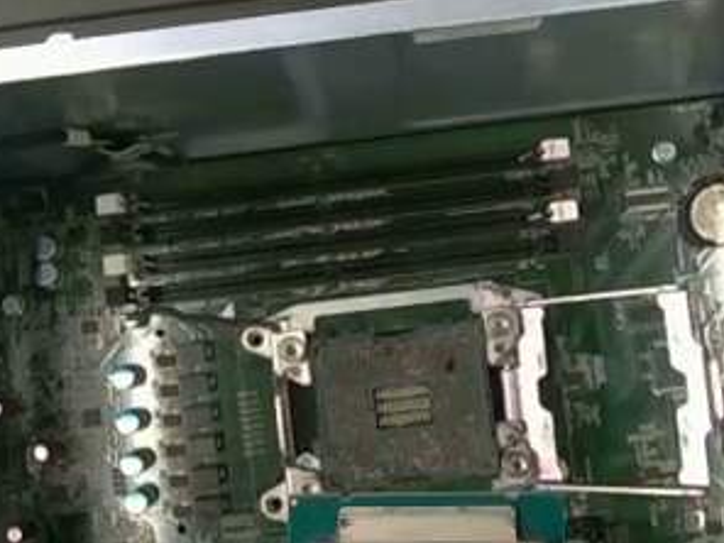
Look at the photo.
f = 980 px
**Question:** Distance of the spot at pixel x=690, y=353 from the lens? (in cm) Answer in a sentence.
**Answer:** Measured from the camera, the spot at pixel x=690, y=353 is 32.7 centimeters away.

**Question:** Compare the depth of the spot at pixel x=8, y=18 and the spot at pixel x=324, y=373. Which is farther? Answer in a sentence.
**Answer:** From the camera's viewpoint, the farther of the spot at pixel x=8, y=18 and the spot at pixel x=324, y=373 is the spot at pixel x=324, y=373.

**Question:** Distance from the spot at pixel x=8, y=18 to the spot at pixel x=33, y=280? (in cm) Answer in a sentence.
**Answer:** From the spot at pixel x=33, y=280 to the spot at pixel x=8, y=18 it is 15.9 centimeters.

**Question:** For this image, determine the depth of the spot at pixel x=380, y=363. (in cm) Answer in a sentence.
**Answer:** The spot at pixel x=380, y=363 lies at roughly 32.7 centimeters from the camera.

